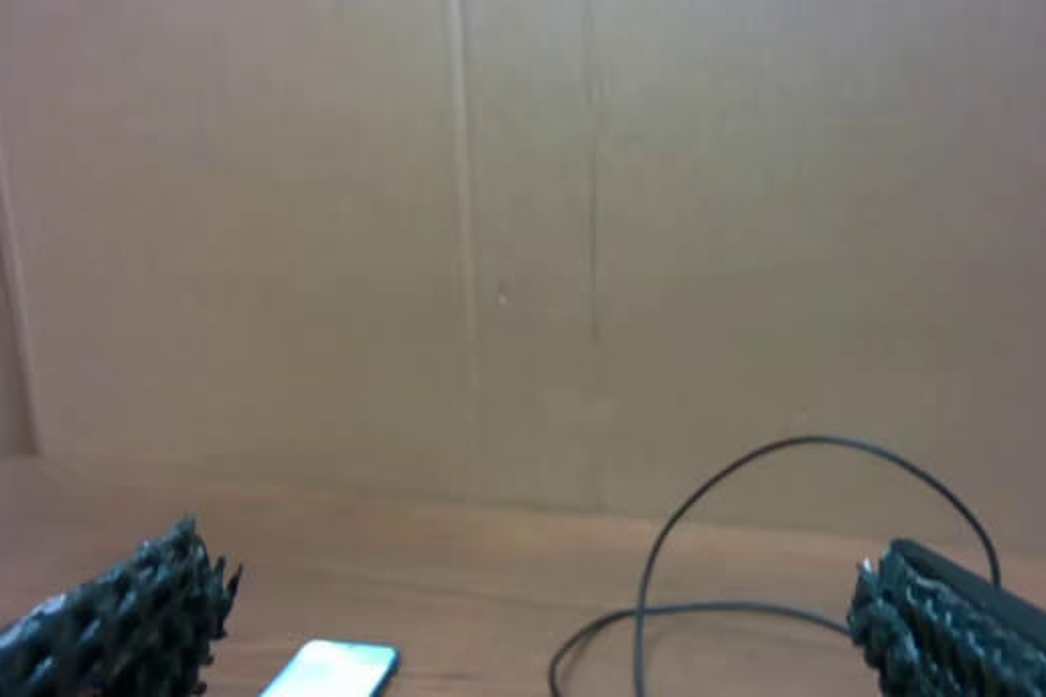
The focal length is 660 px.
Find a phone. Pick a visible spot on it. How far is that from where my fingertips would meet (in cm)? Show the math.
Where the fingertips would meet: pixel (556, 571), depth: about 9.5 cm
Phone: pixel (335, 667), depth: about 45.3 cm
Ahead = object depth - fingertip depth = 45.3 - 9.5 = 35.8 cm
Right of the fingertips: about -15.4 cm
Down from the fingertips: about 20.0 cm
Total distance = sqrt(ahead^2 + right^2 + down^2) = sqrt(35.8^2 + (-15.4)^2 + 20.0^2) = 43.8 cm
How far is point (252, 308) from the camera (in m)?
0.775
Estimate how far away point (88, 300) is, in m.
0.857
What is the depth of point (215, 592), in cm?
9.1
